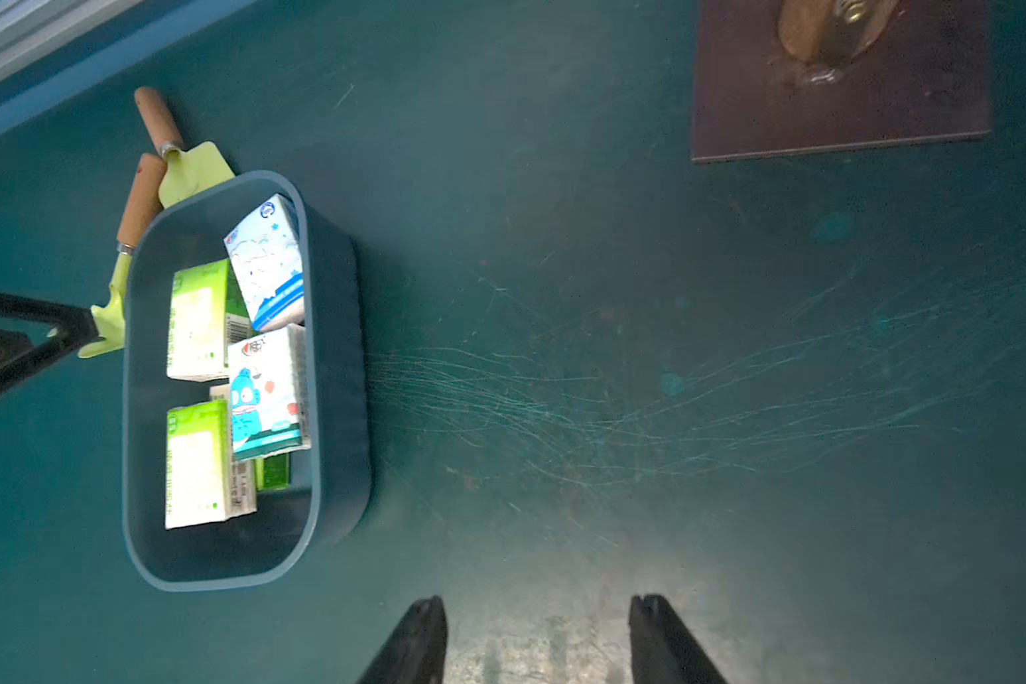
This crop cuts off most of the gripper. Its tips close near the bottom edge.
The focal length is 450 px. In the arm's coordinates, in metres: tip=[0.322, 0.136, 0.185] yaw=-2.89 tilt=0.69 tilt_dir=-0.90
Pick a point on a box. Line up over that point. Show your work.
Box: pixel (339, 385)
Going straight down, the gripper lands at: (625, 518)
Offset right in the image ≈ -0.175 m
Offset up in the image ≈ 0.074 m
Image right, in the arm's axes = (cos(yaw), sin(yaw)) = (cos(-2.89), sin(-2.89)) = (-0.969, -0.249)
Image up, in the arm's axes = (-sin(yaw), cos(yaw)) = (0.249, -0.969)
Move = offset right * image right + offset up * image up = -0.175 * (-0.969, -0.249) + 0.074 * (0.249, -0.969) = (0.188, -0.028) m
New position = tip + move = (0.322, 0.136) + (0.188, -0.028) = (0.510, 0.108) m
Length of the move = sqrt(0.188^2 + (-0.028)^2) = 0.190 m
Lined up already (within 0.02 m)? 0.190 >= 0.02, so no
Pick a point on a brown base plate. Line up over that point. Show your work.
Brown base plate: pixel (841, 90)
Going straight down, the gripper lands at: (625, 518)
Offset right in the image ≈ 0.125 m
Offset up in the image ≈ 0.223 m
Image right, in the arm's axes = (cos(yaw), sin(yaw)) = (cos(-2.89), sin(-2.89)) = (-0.969, -0.249)
Image up, in the arm's axes = (-sin(yaw), cos(yaw)) = (0.249, -0.969)
Move = offset right * image right + offset up * image up = 0.125 * (-0.969, -0.249) + 0.223 * (0.249, -0.969) = (-0.066, -0.247) m
New position = tip + move = (0.322, 0.136) + (-0.066, -0.247) = (0.256, -0.111) m
Length of the move = sqrt((-0.066)^2 + (-0.247)^2) = 0.256 m
Lined up already (within 0.02 m)? 0.256 >= 0.02, so no
